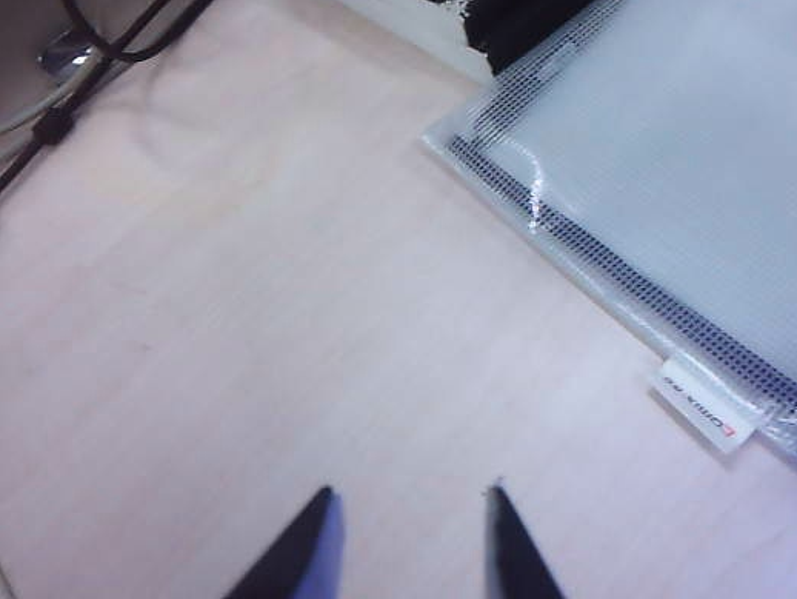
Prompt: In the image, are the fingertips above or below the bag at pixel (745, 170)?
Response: below

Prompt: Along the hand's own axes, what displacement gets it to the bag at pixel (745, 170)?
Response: 12.7 cm to the right / 5.0 cm down / 22.7 cm forward

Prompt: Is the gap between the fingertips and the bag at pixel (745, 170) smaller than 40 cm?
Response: yes

